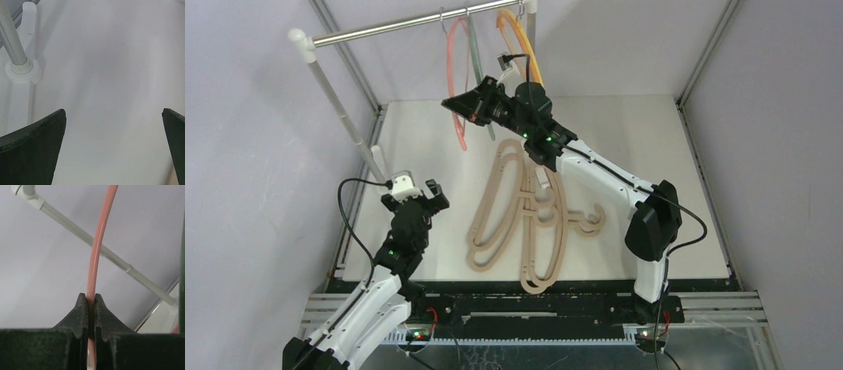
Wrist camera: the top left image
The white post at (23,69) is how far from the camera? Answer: 29.6 centimeters
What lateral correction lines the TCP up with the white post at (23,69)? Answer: left 16.5 centimeters
